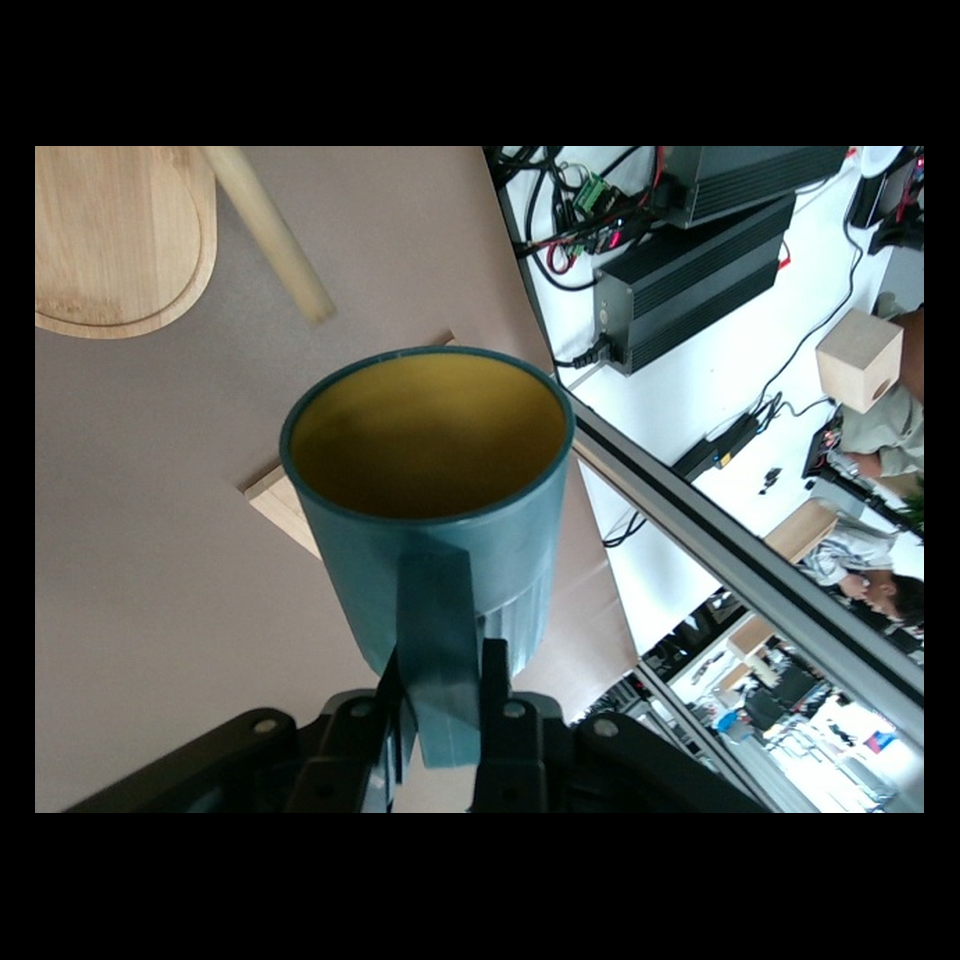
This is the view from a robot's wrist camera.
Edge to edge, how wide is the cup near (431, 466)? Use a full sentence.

The width of the cup near (431, 466) is 2.6 inches.

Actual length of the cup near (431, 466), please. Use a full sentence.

The physical length of the cup near (431, 466) comes to roughly 4.3 inches.

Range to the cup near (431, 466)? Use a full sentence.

The cup near (431, 466) lies at roughly 7.6 inches from the camera.

